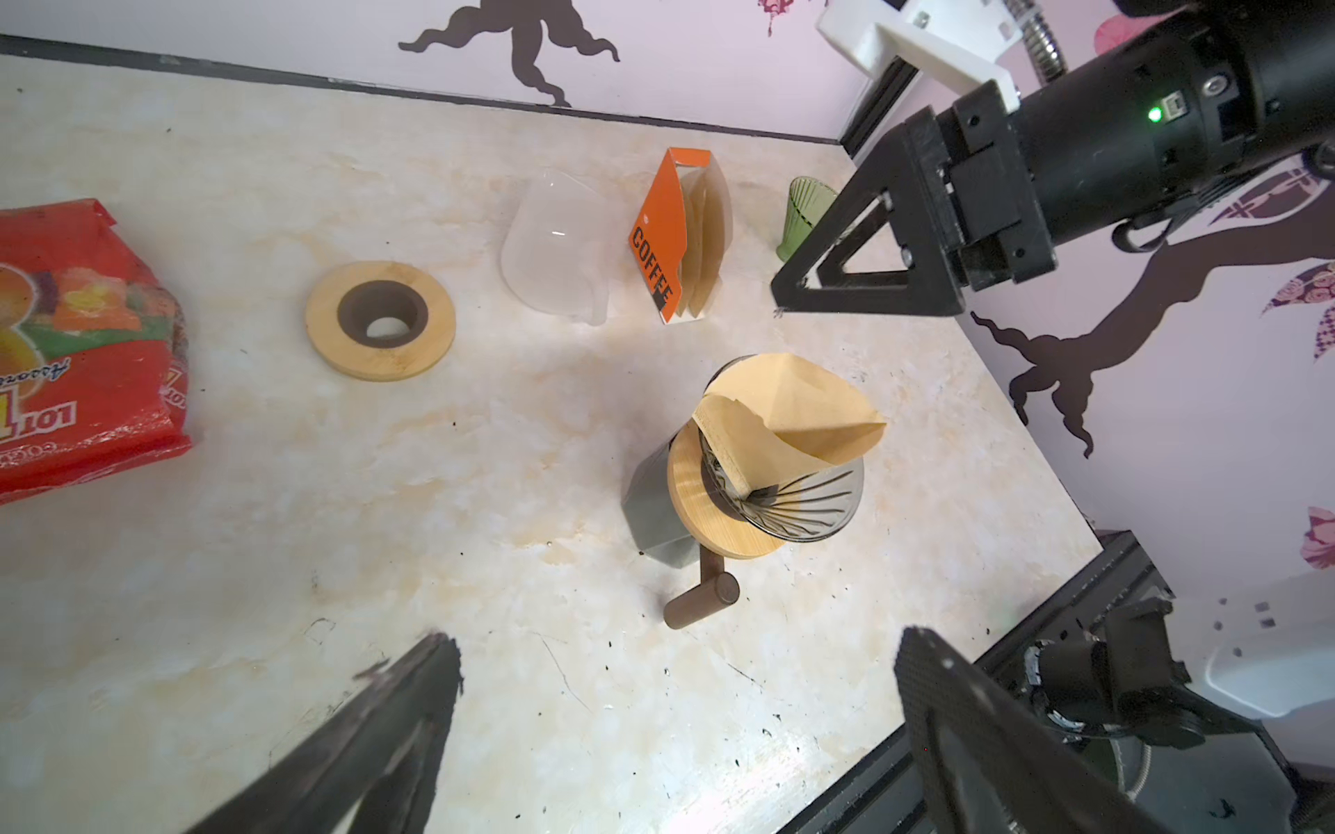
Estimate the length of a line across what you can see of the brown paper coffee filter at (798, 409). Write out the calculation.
Real size ≈ 9.6 cm
Edges: (707, 439), (857, 391)
Apparent size = sqrt((857 - 707)^2 + (439 - 391)^2) = 157 px
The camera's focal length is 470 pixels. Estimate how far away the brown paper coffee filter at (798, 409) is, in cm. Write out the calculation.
Distance from the camera = focal length * real size / apparent size = 470 * 9.6 / 157 = 28.7 cm
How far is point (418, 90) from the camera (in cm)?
53.8
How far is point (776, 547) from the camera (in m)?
0.305
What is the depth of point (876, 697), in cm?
40.1
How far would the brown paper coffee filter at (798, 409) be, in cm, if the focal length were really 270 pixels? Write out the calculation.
Distance from the camera = focal length * real size / apparent size = 270 * 9.6 / 157 = 16.5 cm
